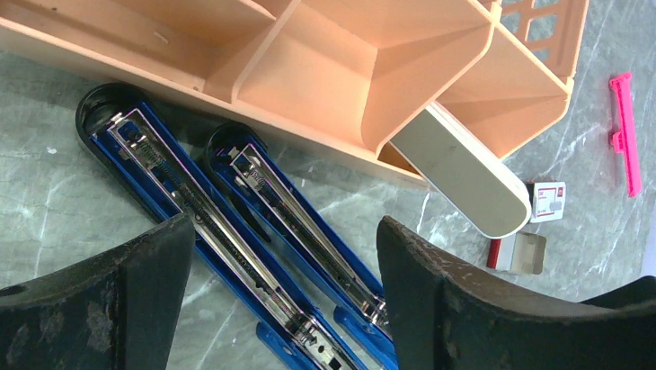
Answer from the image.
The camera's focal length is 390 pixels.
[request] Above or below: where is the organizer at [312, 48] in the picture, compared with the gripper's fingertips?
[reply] above
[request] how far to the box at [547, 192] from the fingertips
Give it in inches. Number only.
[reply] 13.1
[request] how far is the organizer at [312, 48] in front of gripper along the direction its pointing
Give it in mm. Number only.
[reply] 80
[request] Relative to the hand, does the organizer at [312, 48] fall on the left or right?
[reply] right
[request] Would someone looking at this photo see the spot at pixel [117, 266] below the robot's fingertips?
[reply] yes
